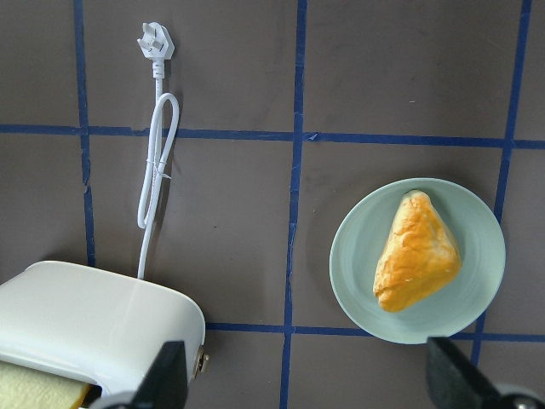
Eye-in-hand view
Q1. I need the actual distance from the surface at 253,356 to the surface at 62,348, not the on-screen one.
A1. 23.7 cm

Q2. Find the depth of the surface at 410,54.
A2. 42.9 cm

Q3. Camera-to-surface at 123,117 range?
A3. 45.2 cm

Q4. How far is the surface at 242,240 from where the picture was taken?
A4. 47.5 cm

